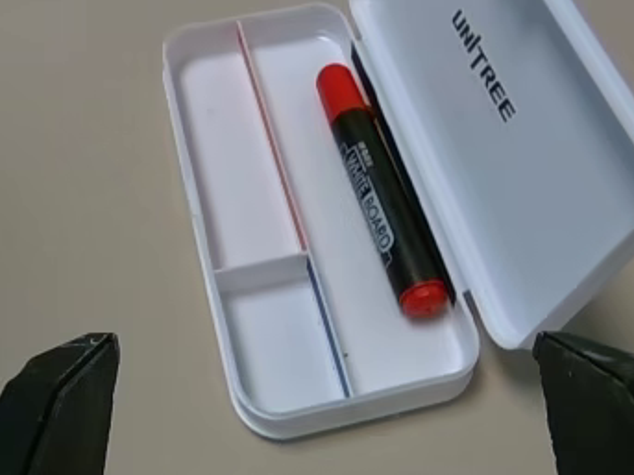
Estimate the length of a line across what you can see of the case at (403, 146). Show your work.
Real size: about 14.4 cm
Endpoints: (203, 279), (587, 25)
Apparent size = sqrt((587 - 203)^2 + (279 - 25)^2) = 460 px
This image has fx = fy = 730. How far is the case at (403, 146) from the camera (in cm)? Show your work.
Distance from the camera = focal length * real size / apparent size = 730 * 14.4 / 460 = 22.9 cm
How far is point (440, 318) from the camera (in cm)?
25.7
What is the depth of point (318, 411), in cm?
23.3
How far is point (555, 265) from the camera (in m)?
0.22
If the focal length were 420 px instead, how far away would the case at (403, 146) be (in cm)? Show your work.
Distance from the camera = focal length * real size / apparent size = 420 * 14.4 / 460 = 13.1 cm
